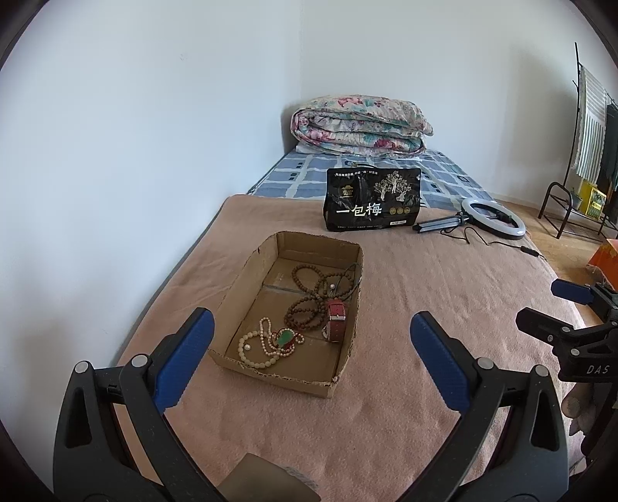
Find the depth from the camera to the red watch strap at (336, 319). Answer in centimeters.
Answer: 28.7 centimeters
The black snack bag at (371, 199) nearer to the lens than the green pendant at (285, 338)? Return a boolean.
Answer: false
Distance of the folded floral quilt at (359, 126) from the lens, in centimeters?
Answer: 108.2 centimeters
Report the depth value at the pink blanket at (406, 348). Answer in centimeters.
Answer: 30.3 centimeters
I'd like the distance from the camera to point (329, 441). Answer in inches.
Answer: 8.0 inches
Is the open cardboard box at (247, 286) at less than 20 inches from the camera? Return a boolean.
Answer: true
